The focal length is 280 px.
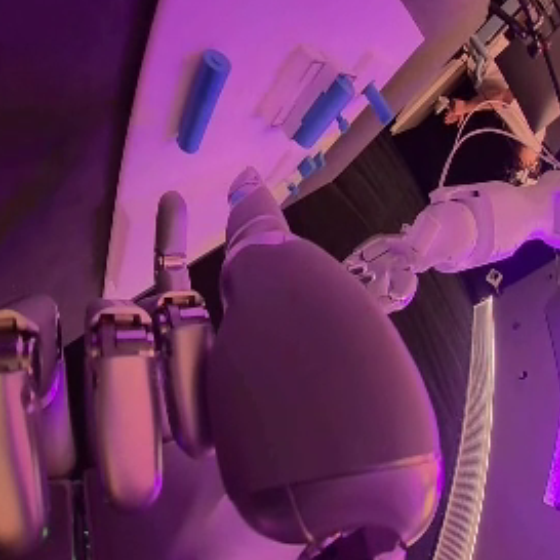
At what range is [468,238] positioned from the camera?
376mm

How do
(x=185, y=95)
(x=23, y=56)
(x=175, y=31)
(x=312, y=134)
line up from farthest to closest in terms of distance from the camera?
(x=312, y=134) → (x=185, y=95) → (x=175, y=31) → (x=23, y=56)

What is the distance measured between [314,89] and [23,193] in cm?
19.2

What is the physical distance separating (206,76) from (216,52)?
1.2cm

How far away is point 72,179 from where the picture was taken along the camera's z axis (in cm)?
11.0

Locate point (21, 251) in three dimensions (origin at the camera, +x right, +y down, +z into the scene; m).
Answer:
(-0.144, -0.013, 0.110)

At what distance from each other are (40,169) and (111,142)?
38 millimetres

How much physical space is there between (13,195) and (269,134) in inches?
7.90

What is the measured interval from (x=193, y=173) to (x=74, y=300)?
0.468 feet

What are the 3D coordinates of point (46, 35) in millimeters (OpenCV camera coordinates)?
(-71, -64, 53)

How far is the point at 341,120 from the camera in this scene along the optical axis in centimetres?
28.1

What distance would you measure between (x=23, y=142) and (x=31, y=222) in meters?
0.047

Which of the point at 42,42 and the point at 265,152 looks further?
the point at 265,152

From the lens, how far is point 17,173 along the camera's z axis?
79mm

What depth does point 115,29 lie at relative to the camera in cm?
7.2

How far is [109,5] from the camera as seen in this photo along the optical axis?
0.063 metres

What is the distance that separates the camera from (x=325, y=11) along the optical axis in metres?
0.139

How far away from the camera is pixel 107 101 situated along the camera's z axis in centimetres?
9.4

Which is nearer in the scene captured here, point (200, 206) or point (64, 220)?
point (64, 220)

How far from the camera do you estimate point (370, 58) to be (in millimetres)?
237

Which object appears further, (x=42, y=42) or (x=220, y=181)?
(x=220, y=181)

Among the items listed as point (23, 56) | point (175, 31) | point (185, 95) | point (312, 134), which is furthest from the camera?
point (312, 134)

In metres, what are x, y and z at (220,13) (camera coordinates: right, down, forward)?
(-0.021, -0.092, 0.096)
